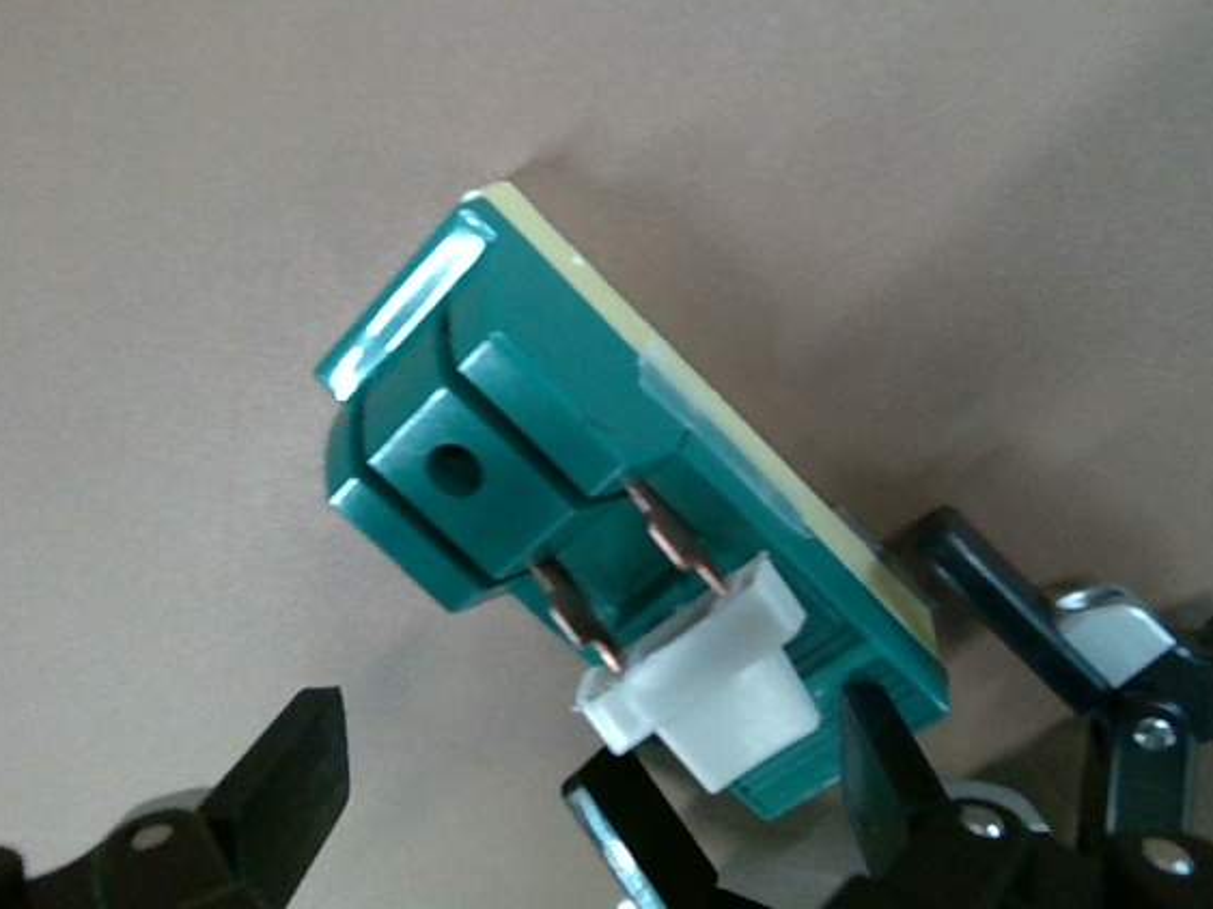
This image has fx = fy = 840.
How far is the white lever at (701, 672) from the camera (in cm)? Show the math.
True size ≈ 2.6 cm
Edges: (668, 624), (763, 763)
Apparent size = sqrt((763 - 668)^2 + (763 - 624)^2) = 168 px
Distance = focal length * true size / apparent size = 840 * 2.6 / 168 = 13.0 cm
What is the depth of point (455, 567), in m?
0.128
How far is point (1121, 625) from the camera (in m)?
0.140
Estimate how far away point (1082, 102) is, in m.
0.132
